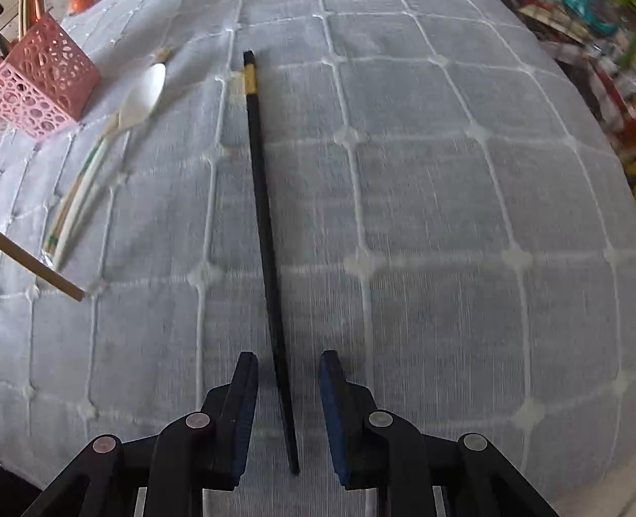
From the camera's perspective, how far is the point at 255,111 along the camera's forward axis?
0.547 ft

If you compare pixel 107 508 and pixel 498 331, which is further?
pixel 498 331

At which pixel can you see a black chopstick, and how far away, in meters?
(260, 188), 0.151 meters

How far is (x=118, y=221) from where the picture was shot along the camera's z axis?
15.7 centimetres

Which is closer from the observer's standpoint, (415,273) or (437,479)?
(437,479)

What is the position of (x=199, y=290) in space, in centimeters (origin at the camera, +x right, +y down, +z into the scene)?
(-5.5, 1.5, 13.9)

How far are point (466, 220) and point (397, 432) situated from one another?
0.332 feet

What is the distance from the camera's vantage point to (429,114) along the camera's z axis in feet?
0.508

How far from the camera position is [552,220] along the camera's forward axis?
129mm

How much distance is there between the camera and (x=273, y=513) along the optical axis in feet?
0.351

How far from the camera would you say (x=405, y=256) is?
0.132 meters

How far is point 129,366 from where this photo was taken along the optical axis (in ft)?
0.431

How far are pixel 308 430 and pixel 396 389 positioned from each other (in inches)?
1.61

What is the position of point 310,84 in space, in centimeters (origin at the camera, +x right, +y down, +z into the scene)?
(-0.3, -10.7, 17.1)

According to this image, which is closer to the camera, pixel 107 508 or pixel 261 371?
pixel 107 508

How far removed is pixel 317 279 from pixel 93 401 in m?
0.140

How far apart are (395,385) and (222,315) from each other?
81 millimetres

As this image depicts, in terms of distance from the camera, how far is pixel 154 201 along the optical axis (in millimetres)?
158
